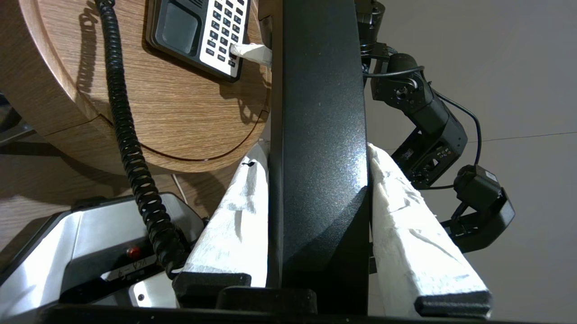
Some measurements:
Along the viewing direction, how far away is the spot at 345,114?
1: 0.073m 2: 0.113m 3: 0.047m 4: 0.174m
Answer: 2
How far is the spot at 486,129 beyond the spot at 214,54 as seen from the camera?
1: 0.094m 2: 0.049m 3: 0.182m 4: 0.351m
Answer: 4
How far are the spot at 190,95 and the spot at 27,148 from each other?
1: 1.193m 2: 0.597m
Answer: 2
how far away is the spot at 262,97 from the spot at 214,54
1: 0.155m 2: 0.219m 3: 0.311m
Answer: 1
Going by depth from the camera, is the spot at 190,95 the nearer one relative to the spot at 69,47?
1: No 2: Yes
Answer: 1
Work out how far the spot at 27,148 is from the camera's viewpoint.
1: 0.505m 2: 0.738m 3: 1.078m 4: 0.346m
Answer: 2
